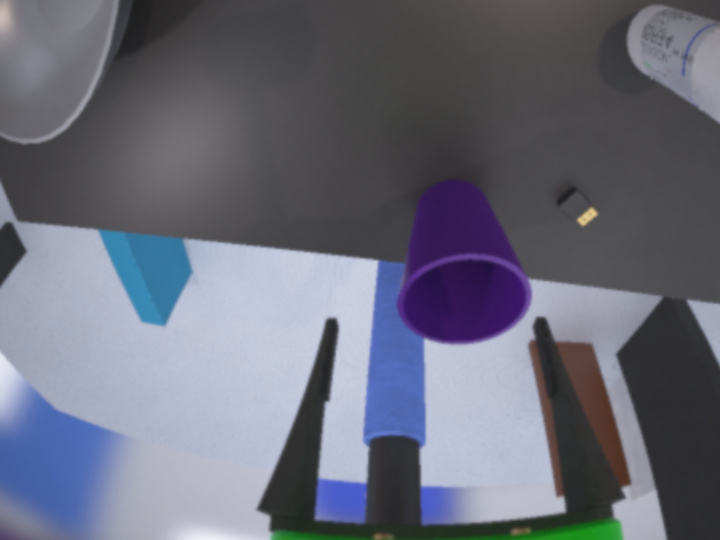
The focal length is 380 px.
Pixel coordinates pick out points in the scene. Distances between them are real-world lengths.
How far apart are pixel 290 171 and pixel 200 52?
0.319ft

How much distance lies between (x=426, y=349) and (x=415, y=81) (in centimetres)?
183.3

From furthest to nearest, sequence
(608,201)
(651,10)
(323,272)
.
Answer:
(323,272)
(608,201)
(651,10)

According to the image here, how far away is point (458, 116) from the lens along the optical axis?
0.201 m

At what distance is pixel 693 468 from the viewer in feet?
3.364

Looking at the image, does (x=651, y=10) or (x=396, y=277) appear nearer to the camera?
(x=651, y=10)

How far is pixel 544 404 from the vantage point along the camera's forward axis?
5.009ft

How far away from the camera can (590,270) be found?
26.8 cm

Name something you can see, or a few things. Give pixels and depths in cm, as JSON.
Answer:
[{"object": "plug", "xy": [576, 206], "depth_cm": 22.2}, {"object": "cup", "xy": [466, 285], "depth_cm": 23.1}]

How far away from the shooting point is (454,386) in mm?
2171

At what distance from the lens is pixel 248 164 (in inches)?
9.38

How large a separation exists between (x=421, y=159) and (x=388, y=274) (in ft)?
1.544

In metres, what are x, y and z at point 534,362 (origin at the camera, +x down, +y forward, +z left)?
(0.464, 1.707, -0.859)

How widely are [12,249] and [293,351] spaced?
1868 mm

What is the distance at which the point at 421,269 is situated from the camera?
172 mm

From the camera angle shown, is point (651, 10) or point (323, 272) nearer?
point (651, 10)

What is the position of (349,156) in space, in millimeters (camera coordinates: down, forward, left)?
(-70, 228, 7)

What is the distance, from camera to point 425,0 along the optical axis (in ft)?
0.518
